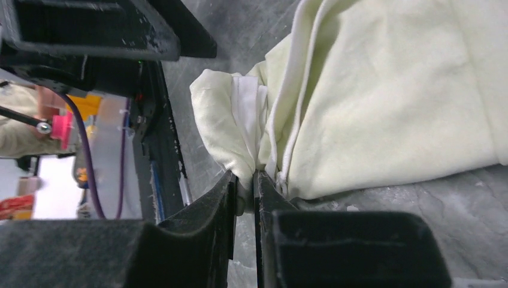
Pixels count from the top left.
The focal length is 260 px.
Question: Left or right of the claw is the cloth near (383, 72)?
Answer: right

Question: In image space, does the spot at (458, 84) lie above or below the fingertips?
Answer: above

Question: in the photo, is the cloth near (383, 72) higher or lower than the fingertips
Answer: higher

